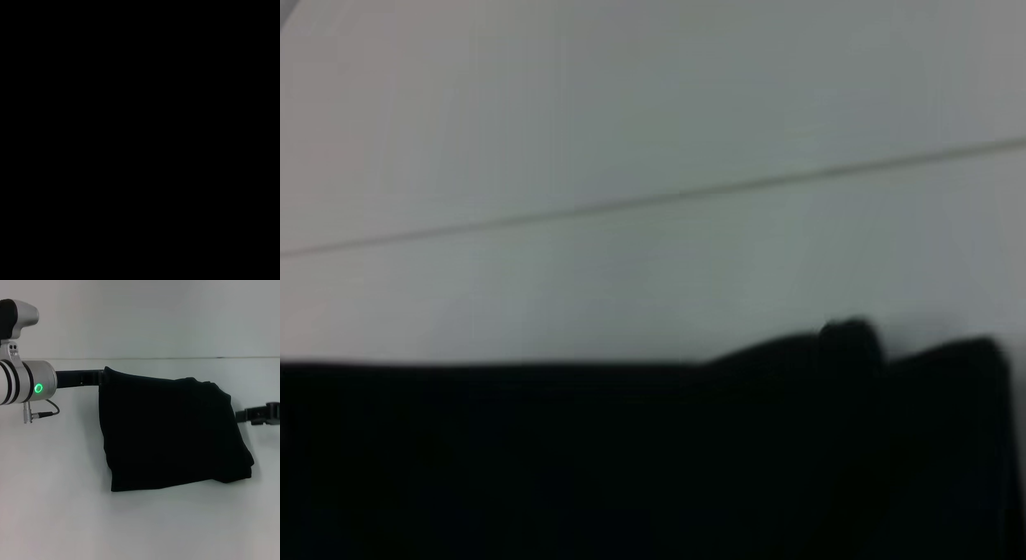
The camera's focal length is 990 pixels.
[request] Find the depth of the black shirt at x=631, y=510.
[reply] 33.1 centimetres
[request] Find the depth of the spot at x=755, y=143.
[reply] 41.7 centimetres
[request] Find the depth of the spot at x=422, y=197.
[reply] 55.6 centimetres
